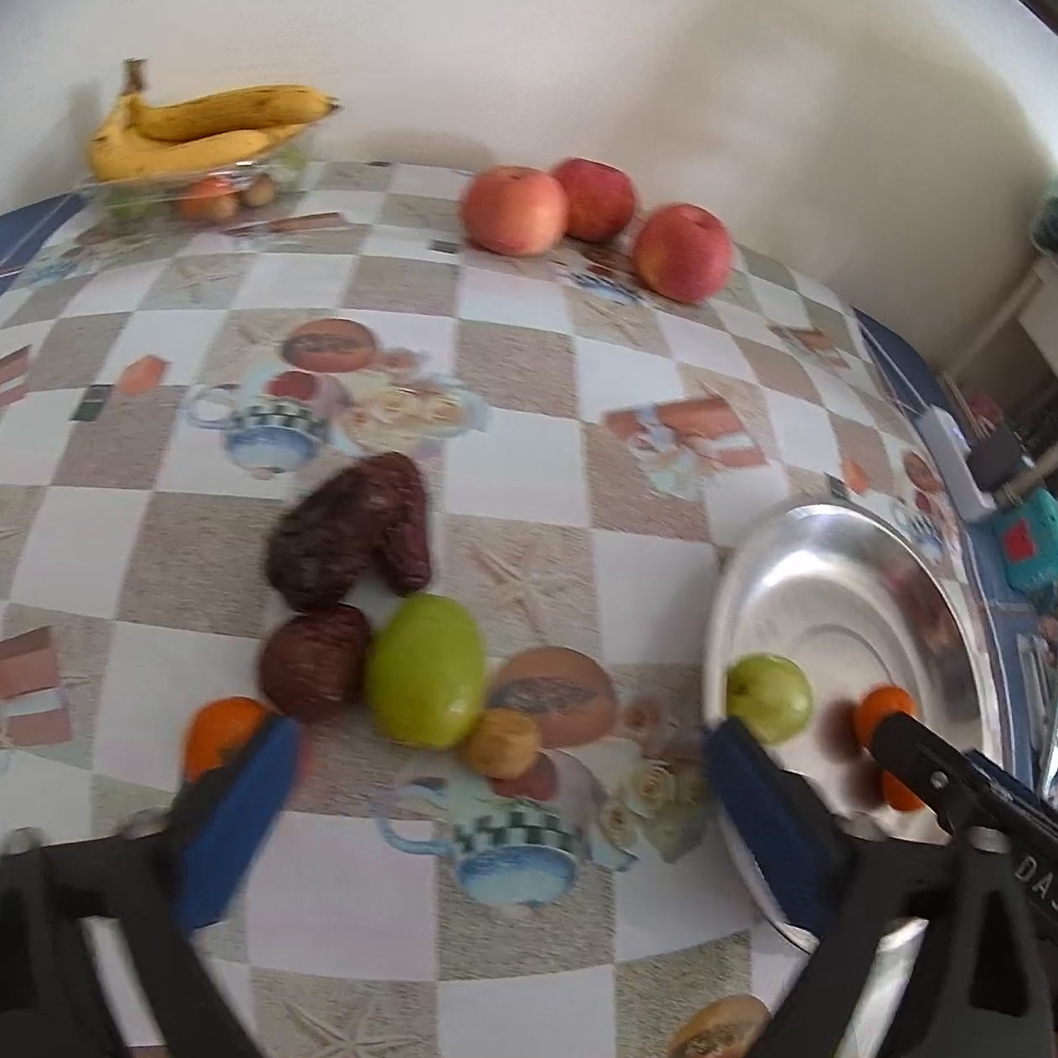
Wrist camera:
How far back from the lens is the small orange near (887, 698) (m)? 0.188m
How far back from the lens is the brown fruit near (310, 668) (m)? 0.145m
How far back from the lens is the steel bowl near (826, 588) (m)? 0.235m
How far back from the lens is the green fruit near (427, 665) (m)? 0.148m
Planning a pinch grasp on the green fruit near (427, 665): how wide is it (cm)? 3.6cm
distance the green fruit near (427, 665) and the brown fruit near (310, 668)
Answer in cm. 3.6cm
